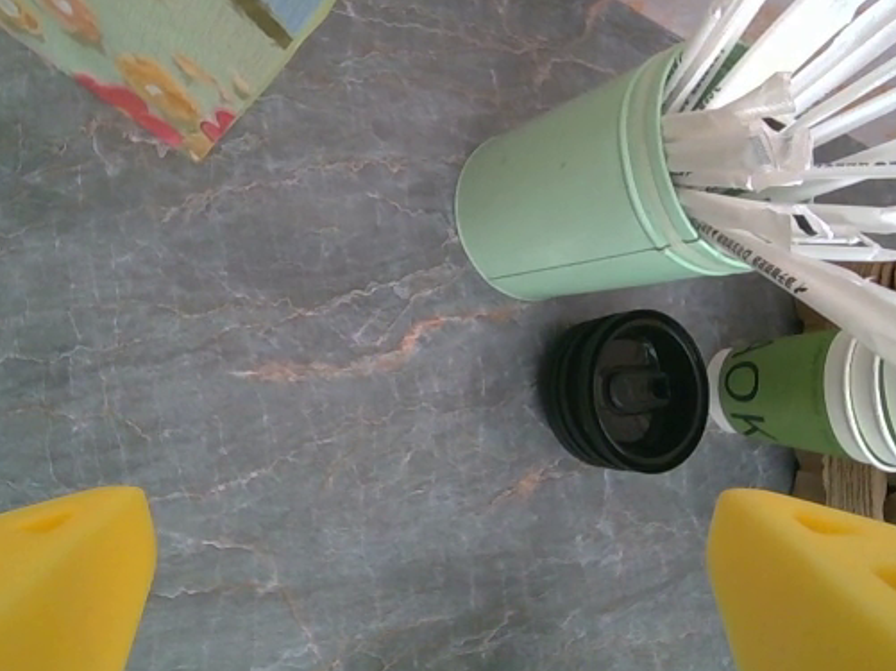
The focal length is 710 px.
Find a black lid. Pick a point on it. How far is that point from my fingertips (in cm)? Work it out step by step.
Where the fingertips would meet: at (429, 519), depth ≈ 9.4 cm
Black lid: at (626, 387), depth ≈ 40.3 cm
Ahead = object depth - fingertip depth = 40.3 - 9.4 = 30.9 cm
Right of the fingertips ≈ 11.7 cm
Down from the fingertips ≈ 3.9 cm
Total distance = √(ahead² + right² + down²) = √(30.9² + 11.7² + 3.9²) = 33.3 cm
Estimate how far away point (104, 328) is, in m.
0.318
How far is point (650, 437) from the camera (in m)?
0.402
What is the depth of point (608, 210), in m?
0.311
